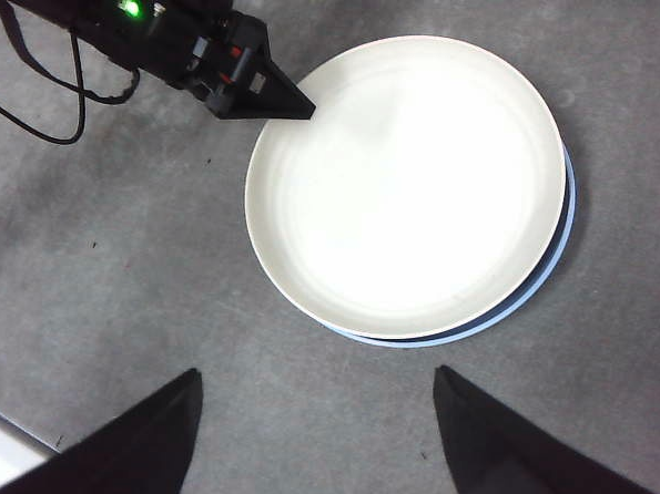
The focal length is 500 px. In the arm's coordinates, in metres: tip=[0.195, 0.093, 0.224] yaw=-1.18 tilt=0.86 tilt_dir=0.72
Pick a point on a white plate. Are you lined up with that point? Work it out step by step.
White plate: at (403, 183)
Going straight down, the gripper lands at: (433, 450)
Error right in the image ~ -0.004 m
Error up in the image ~ 0.175 m
Image right, in the arm's axes = (cos(yaw), sin(yaw)) = (cos(-1.18), sin(-1.18)) = (0.381, -0.925)
Image up, in the arm's axes = (-sin(yaw), cos(yaw)) = (0.925, 0.381)
Move = error right * image right + error up * image up = -0.004 * (0.381, -0.925) + 0.175 * (0.925, 0.381) = (0.160, 0.070) m
New position = tip + move = (0.195, 0.093) + (0.160, 0.070) = (0.355, 0.163) m
Distance to move = sqrt(0.160**2 + 0.070**2) = 0.175 m
Lined up (within 0.02 m)? 0.175 >= 0.02, so no
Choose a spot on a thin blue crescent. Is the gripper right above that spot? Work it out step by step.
Thin blue crescent: at (555, 257)
Going straight down, the gripper lands at: (433, 450)
Error right in the image ~ 0.082 m
Error up in the image ~ 0.106 m
Image right, in the arm's axes = (cos(yaw), sin(yaw)) = (cos(-1.18), sin(-1.18)) = (0.381, -0.925)
Image up, in the arm's axes = (-sin(yaw), cos(yaw)) = (0.925, 0.381)
Move = error right * image right + error up * image up = 0.082 * (0.381, -0.925) + 0.106 * (0.925, 0.381) = (0.129, -0.035) m
New position = tip + move = (0.195, 0.093) + (0.129, -0.035) = (0.324, 0.058) m
Distance to move = sqrt(0.129**2 + (-0.035)**2) = 0.134 m
Lined up (within 0.02 m)? 0.134 >= 0.02, so no
